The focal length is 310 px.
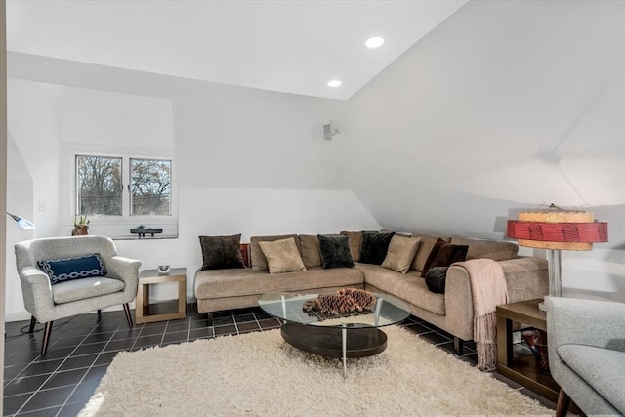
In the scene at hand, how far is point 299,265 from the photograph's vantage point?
3773mm

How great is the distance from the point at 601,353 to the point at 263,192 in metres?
3.73

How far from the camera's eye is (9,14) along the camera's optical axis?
1574 millimetres

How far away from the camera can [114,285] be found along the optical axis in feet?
9.87

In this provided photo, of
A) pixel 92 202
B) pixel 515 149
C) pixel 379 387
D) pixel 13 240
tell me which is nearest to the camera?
pixel 379 387

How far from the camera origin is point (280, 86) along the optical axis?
256cm

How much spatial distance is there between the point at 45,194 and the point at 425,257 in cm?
448

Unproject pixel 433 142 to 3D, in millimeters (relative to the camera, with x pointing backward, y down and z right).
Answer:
(-2896, -630, 1144)

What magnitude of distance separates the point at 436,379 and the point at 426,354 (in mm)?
363

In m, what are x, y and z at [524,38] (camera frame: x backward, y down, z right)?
(-1.72, -0.96, 1.20)

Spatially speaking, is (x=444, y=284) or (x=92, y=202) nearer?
(x=444, y=284)

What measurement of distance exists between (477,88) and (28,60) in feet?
10.6

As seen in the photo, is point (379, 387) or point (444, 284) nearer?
point (379, 387)

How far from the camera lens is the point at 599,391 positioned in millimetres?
1330

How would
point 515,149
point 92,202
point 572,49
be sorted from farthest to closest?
point 92,202, point 515,149, point 572,49

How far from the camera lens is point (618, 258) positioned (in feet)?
7.77

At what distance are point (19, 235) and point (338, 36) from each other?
150 inches

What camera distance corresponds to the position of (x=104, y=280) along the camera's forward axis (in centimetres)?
303

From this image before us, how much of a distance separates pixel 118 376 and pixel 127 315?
3.75 feet

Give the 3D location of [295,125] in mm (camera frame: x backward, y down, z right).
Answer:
(-3721, -1012, -208)

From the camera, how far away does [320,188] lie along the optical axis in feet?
15.4

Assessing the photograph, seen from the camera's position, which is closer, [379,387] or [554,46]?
[554,46]

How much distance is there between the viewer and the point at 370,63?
7.16 ft
